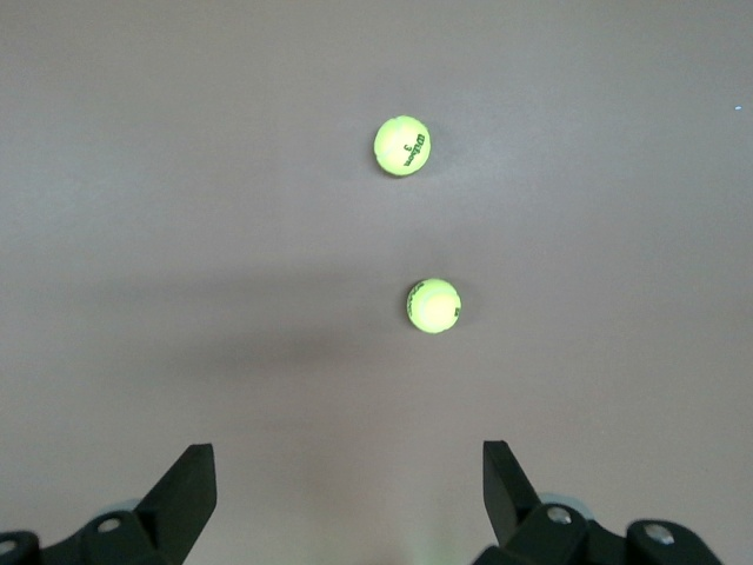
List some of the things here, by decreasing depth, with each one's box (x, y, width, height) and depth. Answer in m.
yellow tennis ball: [407, 279, 54, 55]; 0.558 m
yellow tennis ball: [374, 115, 57, 62]; 0.522 m

